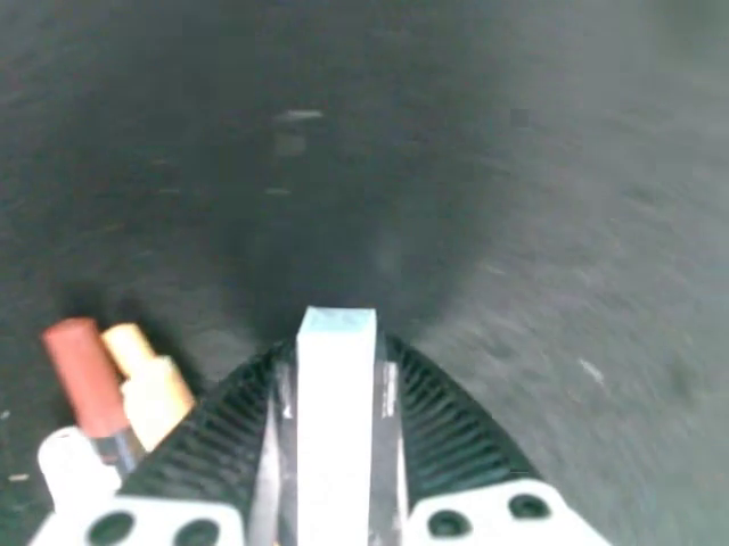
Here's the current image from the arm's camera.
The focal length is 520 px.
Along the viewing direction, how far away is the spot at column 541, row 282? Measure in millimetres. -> 159 mm
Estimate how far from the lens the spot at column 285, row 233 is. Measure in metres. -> 0.142 m
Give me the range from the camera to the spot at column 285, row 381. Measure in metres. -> 0.117 m
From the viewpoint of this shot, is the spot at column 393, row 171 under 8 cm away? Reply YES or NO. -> NO
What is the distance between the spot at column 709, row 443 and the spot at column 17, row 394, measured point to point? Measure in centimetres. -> 22.1 cm
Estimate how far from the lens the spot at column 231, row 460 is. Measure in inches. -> 3.5 in
